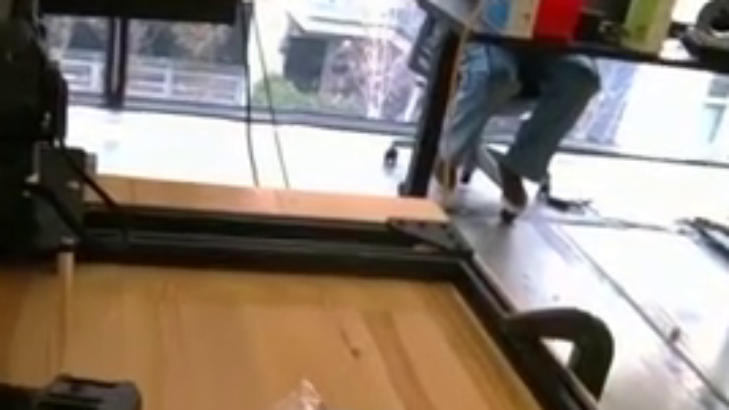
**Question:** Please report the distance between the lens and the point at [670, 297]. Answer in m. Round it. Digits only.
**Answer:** 2.9

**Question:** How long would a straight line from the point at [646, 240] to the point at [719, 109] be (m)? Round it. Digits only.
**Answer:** 0.9

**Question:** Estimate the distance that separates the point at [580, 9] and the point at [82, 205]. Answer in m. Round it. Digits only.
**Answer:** 1.9

